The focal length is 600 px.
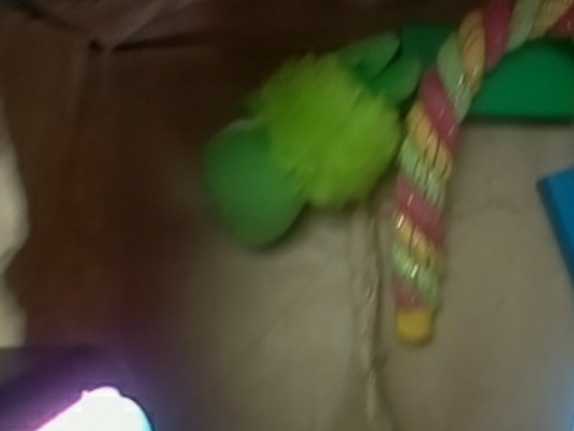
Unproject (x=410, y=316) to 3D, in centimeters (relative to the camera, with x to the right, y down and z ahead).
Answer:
(4.0, 3.3, 19.5)

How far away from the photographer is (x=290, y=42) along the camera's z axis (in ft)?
0.697

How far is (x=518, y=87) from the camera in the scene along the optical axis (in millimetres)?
188

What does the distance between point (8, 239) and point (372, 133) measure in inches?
4.22

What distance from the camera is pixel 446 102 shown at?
17.8 centimetres

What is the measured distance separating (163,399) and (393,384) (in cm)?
8.0

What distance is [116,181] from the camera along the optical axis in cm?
22.1

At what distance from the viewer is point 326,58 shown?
0.182m

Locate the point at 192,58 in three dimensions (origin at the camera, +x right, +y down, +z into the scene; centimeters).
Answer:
(-3.5, -5.7, 22.0)

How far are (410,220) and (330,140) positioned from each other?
3.6cm

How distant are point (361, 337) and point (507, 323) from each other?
2.00 inches

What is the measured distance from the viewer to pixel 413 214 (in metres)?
0.186

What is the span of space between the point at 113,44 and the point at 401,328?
0.143 metres

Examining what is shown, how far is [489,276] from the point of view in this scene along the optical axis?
20.4cm

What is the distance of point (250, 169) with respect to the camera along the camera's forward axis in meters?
0.184

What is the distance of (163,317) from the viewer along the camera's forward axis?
0.712 feet

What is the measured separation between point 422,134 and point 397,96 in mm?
14

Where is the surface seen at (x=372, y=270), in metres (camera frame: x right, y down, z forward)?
(0.029, 0.019, 0.206)
